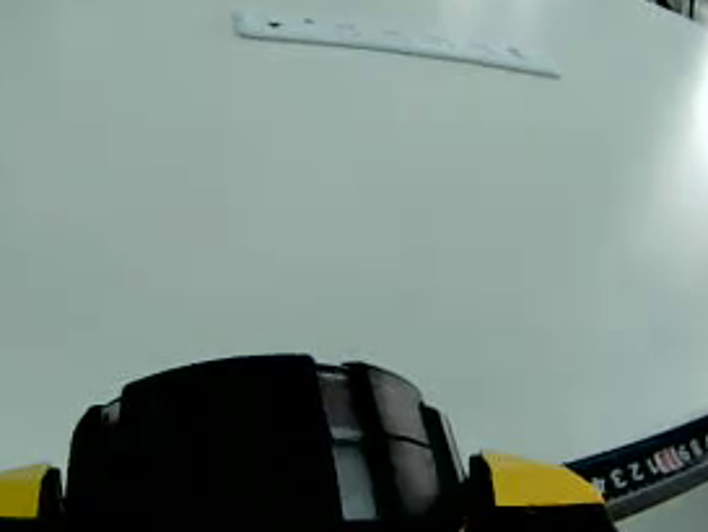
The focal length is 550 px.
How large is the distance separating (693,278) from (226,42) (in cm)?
35.3

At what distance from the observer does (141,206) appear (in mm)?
231

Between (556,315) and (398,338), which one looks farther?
(556,315)

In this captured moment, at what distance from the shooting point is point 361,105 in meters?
0.341

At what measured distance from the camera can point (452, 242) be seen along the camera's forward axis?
264 mm

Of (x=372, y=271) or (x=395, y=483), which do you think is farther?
(x=372, y=271)

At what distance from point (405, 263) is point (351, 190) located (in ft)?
0.170

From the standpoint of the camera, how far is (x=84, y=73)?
29.7 centimetres

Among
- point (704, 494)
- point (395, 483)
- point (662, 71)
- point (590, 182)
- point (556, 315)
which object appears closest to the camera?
point (395, 483)

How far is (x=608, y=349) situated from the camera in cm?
23.7

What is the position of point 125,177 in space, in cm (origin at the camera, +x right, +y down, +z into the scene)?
(-10.7, -4.0, 24.2)

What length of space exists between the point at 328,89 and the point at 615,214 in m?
0.204

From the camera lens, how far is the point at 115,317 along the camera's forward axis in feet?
0.617

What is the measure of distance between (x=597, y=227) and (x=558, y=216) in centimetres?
2.8

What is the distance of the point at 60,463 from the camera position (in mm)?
146

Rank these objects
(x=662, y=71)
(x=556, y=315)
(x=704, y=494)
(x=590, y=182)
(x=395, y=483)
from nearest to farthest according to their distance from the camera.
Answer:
(x=395, y=483)
(x=704, y=494)
(x=556, y=315)
(x=590, y=182)
(x=662, y=71)

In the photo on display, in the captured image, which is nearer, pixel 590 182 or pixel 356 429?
pixel 356 429

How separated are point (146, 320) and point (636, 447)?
19.6 cm

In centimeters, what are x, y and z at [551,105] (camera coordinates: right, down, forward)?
(16.4, -12.6, 41.7)

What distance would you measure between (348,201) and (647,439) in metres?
0.177

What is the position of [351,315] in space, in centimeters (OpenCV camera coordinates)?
(-0.1, 2.0, 21.8)

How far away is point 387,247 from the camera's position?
0.821 feet

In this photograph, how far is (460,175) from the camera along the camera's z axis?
12.15 inches
